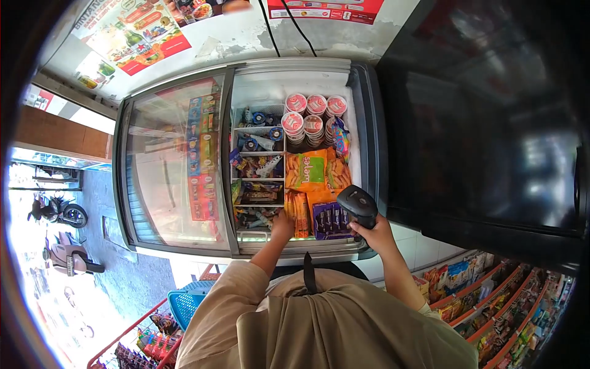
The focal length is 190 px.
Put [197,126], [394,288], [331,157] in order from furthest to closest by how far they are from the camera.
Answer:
[331,157] > [197,126] > [394,288]

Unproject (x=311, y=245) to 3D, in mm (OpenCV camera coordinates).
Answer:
(36, 176, 588)

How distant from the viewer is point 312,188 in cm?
62.9

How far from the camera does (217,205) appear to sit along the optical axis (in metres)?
0.523

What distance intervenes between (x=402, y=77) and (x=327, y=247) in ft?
2.158

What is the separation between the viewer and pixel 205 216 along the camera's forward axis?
526mm

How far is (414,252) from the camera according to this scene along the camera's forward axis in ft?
4.488

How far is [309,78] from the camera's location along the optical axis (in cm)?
56.3

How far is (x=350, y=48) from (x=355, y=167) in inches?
16.43

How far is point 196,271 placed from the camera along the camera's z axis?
50.15 inches

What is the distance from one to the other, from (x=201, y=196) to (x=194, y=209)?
50 mm

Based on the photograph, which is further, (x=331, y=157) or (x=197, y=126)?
(x=331, y=157)

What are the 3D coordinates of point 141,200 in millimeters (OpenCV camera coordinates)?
(-2675, 183, 2363)

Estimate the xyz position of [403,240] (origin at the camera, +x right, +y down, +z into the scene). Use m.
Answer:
(0.883, 0.427, 1.395)

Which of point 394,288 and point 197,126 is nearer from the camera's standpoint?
point 394,288

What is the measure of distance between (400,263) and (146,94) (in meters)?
1.164

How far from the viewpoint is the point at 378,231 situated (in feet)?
1.261

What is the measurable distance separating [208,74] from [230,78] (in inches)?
5.36

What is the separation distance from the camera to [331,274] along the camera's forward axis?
397 millimetres

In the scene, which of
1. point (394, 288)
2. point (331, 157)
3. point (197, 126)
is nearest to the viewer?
point (394, 288)

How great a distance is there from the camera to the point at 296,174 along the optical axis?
65.8 centimetres

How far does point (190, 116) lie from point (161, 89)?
35.0 centimetres
